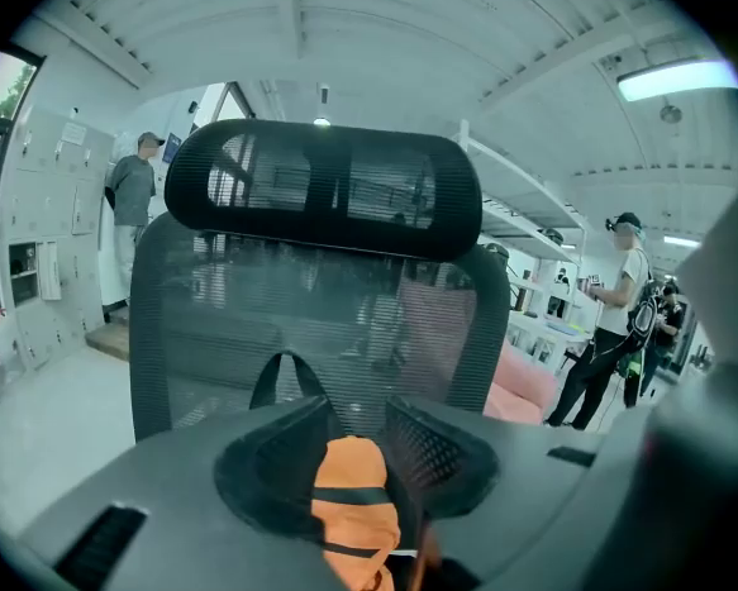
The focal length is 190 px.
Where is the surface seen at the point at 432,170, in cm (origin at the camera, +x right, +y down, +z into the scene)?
(6.7, -13.2, 17.9)

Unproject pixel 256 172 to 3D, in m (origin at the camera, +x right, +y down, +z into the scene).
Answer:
(-0.120, -0.135, 0.170)

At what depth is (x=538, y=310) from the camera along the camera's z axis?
2.115m

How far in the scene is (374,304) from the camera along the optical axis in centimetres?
22.0

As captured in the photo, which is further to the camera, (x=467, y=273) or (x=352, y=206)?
(x=467, y=273)

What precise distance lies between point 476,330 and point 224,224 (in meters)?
0.338

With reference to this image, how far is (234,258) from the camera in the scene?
0.202 meters

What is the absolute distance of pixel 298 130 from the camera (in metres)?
0.181

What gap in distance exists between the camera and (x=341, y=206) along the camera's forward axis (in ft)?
0.626

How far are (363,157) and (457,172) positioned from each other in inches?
3.91

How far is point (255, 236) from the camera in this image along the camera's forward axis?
0.665 feet

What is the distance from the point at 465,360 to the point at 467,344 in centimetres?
2.0

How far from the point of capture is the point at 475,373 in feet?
0.716

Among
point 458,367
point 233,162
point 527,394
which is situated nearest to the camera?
point 233,162

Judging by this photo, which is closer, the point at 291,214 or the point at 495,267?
the point at 291,214

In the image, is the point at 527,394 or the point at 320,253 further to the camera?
the point at 527,394

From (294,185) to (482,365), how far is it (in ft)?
1.012

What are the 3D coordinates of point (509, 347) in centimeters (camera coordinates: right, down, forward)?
(80.0, 28.5, 93.5)

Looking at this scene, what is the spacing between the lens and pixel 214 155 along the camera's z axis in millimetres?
150

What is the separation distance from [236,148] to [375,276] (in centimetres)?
22.2

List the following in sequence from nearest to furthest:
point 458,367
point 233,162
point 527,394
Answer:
point 233,162
point 458,367
point 527,394

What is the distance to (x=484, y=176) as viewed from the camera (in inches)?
55.39

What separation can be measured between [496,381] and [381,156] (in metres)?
1.113
